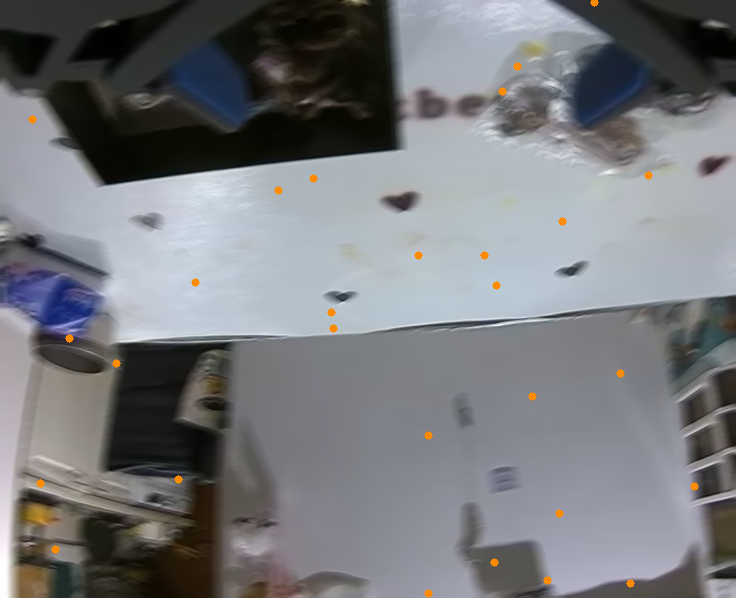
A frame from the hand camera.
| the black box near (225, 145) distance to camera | 0.29 m |
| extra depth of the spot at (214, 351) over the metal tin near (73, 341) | 0.83 m |
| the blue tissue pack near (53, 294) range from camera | 0.46 m |
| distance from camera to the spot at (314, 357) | 1.28 m |
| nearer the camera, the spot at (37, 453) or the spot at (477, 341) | the spot at (477, 341) |
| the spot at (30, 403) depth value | 1.69 m |
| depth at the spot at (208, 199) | 0.41 m |
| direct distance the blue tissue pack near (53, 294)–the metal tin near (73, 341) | 0.10 m |
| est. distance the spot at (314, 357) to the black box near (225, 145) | 1.02 m |
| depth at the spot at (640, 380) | 1.14 m |
